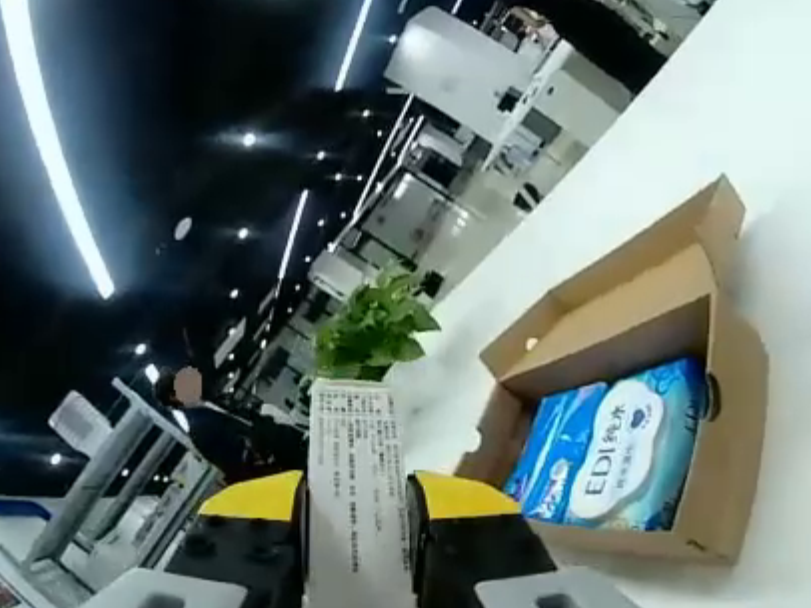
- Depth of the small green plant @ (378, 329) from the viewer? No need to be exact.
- 90cm
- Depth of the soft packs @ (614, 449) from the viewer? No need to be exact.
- 24cm
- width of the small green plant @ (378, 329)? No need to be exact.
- 19cm
